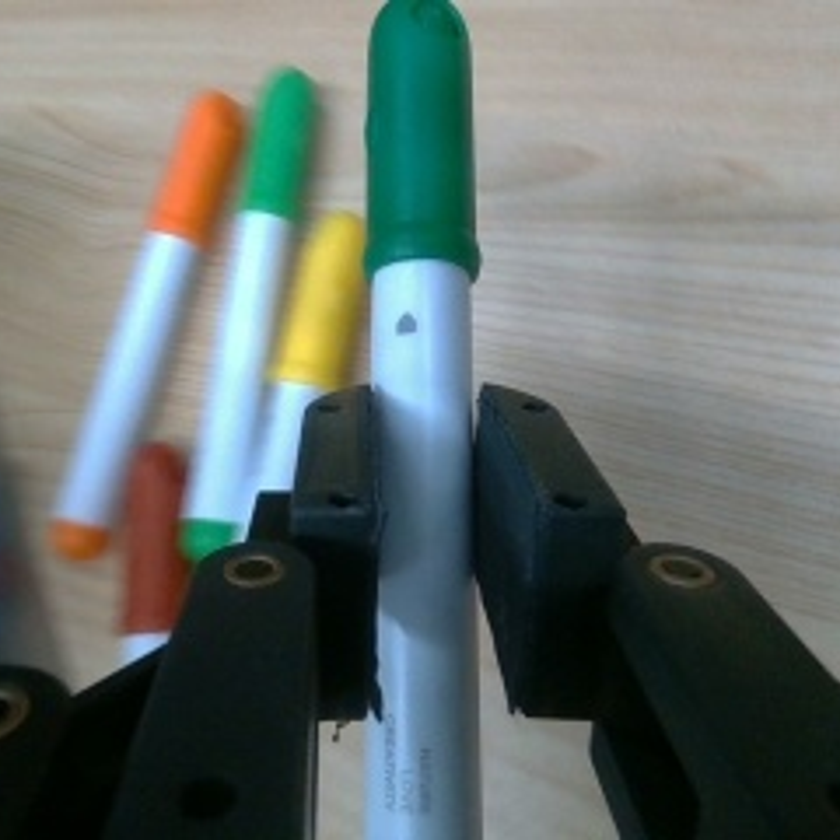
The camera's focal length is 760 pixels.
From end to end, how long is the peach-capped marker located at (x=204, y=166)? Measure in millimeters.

134 millimeters.

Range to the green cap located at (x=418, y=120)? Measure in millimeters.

Roughly 100 millimeters.

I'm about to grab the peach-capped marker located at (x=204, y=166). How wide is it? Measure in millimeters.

Somewhere near 15 millimeters.

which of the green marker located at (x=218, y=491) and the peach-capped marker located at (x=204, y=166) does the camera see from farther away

The peach-capped marker is further.

